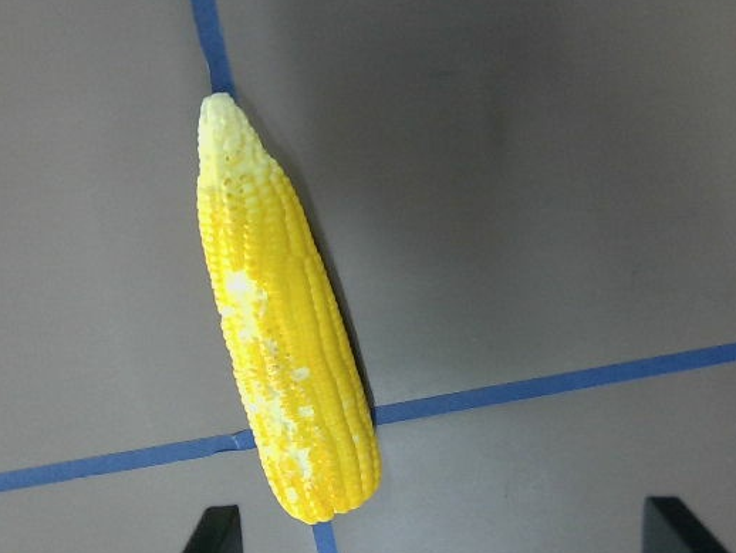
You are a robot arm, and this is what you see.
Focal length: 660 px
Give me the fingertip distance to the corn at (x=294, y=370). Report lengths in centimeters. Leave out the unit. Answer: 12.0
